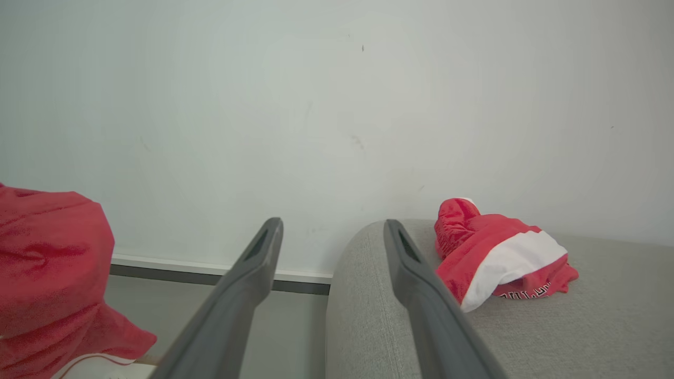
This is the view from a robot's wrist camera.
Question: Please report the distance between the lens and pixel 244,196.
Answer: 57.4 cm

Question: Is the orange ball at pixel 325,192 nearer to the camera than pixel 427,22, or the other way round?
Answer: I don't see an orange ball.

